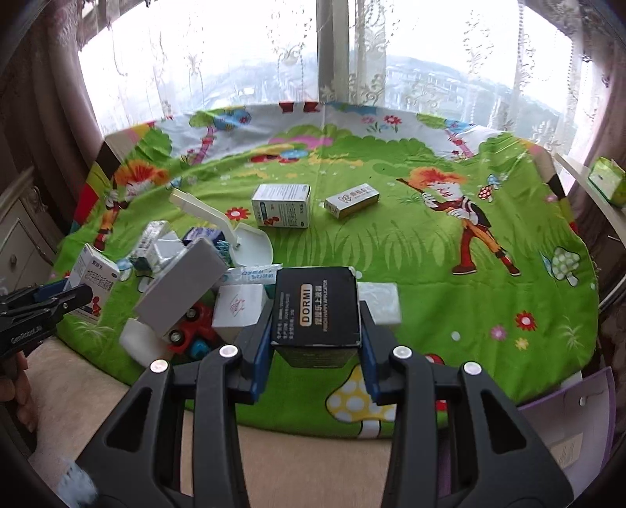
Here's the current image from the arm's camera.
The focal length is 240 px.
what depth is the black DORMI box at
Don't guess: give "N/A" if it isn't shown.
=> Measured from the camera, the black DORMI box is 100 millimeters away.
Where in the image do you see the white scoop, and how far from the camera (in millimeters)? Don't guess: give "N/A" if it isn't shown.
=> <235, 235>, 239 millimeters
Tell me the distance from the viewpoint to the red toy car. Don't guess: give "N/A" if it isn't shown.
=> The estimated depth of the red toy car from the camera is 175 millimeters.
Is the point at <191, 190> more distant from the camera than 220 millimeters?
=> Yes.
In this picture, how far from the camera is the point at <351, 350>?
=> Seen from the camera, the point at <351, 350> lies at a depth of 95 millimeters.
